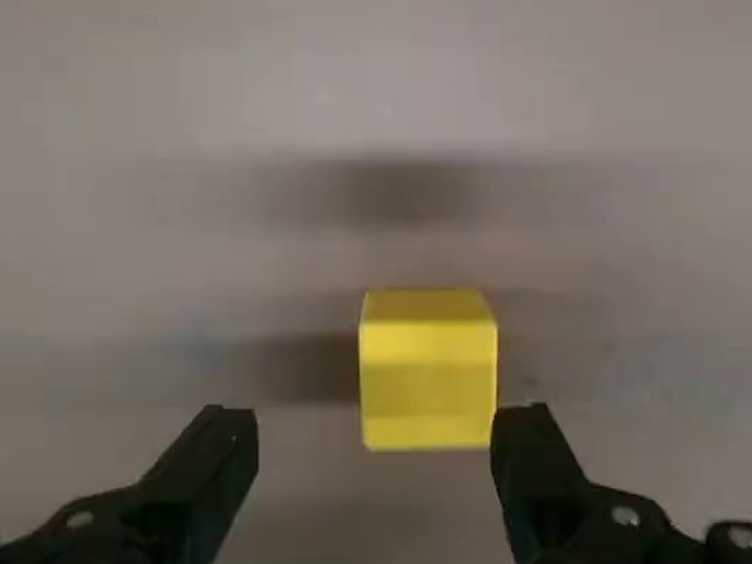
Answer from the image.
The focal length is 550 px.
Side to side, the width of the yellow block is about 5.0 centimetres.
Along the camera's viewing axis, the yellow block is 19.8 centimetres out.
